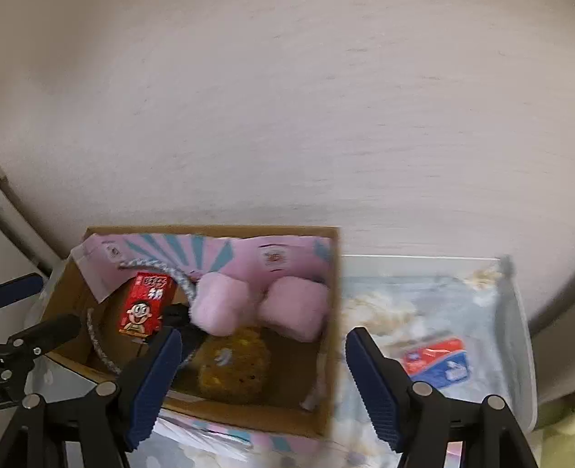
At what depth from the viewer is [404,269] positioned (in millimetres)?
288

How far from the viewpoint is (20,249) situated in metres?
0.29

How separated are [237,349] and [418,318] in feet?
0.63

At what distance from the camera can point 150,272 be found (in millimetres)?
315

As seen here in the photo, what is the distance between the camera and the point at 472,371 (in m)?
0.22

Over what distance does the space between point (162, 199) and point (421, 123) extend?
25.5cm

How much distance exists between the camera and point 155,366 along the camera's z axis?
77 millimetres

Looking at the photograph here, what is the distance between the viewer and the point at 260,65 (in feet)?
0.57

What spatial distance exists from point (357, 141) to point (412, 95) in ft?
0.19

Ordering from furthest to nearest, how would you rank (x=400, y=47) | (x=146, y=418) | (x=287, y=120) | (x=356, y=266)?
1. (x=356, y=266)
2. (x=287, y=120)
3. (x=400, y=47)
4. (x=146, y=418)

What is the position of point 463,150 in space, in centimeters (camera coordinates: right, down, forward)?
(14.3, -6.9, 18.7)

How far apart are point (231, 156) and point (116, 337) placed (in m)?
0.26

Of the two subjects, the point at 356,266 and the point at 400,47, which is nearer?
the point at 400,47

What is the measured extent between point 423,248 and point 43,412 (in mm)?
313

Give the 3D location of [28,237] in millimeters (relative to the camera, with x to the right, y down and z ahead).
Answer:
(-395, -6, 294)

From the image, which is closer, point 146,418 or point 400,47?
point 146,418

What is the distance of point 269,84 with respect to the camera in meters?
0.18

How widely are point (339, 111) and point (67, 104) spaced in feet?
0.81

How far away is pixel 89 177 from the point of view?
0.829 feet

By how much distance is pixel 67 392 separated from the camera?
238mm

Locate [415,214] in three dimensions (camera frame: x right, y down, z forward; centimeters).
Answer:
(12.0, -1.9, 24.2)

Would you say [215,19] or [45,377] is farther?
[45,377]

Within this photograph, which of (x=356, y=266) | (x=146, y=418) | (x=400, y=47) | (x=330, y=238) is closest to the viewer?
(x=146, y=418)
